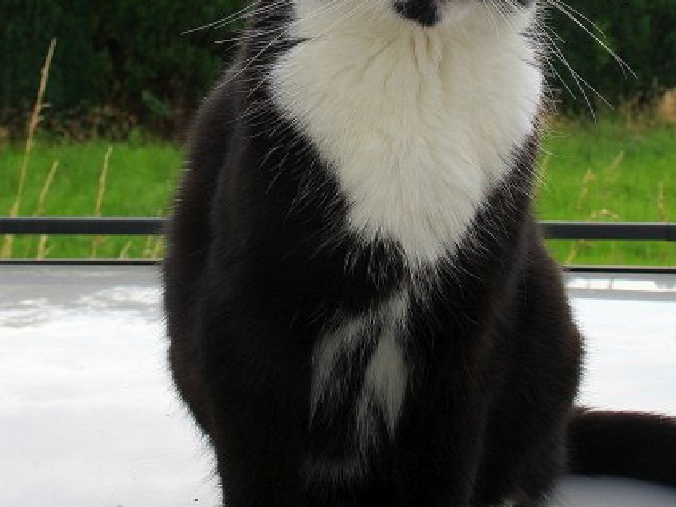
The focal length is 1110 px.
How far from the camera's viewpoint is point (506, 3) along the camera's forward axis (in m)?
1.29

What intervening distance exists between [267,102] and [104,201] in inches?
240

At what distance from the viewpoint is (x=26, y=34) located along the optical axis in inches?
463

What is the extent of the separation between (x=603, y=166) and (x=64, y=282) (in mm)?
7231

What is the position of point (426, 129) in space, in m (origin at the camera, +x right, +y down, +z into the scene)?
(0.10, -0.13, 1.20)

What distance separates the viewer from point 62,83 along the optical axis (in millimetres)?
11927

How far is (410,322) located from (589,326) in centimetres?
75

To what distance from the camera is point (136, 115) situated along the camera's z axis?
1234 cm

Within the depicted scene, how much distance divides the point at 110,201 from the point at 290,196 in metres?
6.11

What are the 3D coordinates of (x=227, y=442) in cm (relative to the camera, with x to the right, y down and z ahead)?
(-11, 19, 114)

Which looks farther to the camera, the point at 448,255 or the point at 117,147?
the point at 117,147

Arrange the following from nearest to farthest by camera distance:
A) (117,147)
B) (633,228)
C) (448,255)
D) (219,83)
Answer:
(448,255) → (219,83) → (633,228) → (117,147)

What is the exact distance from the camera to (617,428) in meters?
1.40

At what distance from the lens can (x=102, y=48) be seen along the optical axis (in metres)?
12.2

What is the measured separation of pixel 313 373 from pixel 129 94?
38.1 ft

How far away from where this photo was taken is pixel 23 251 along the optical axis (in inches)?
187

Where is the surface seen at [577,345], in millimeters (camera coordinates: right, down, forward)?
(304, 115, 1420)

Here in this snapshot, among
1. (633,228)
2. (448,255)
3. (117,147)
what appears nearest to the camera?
(448,255)

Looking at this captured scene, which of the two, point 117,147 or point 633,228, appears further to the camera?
point 117,147

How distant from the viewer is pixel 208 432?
1.30 metres

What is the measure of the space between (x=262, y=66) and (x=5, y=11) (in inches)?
444

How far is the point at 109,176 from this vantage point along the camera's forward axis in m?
8.32

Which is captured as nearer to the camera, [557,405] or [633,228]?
[557,405]
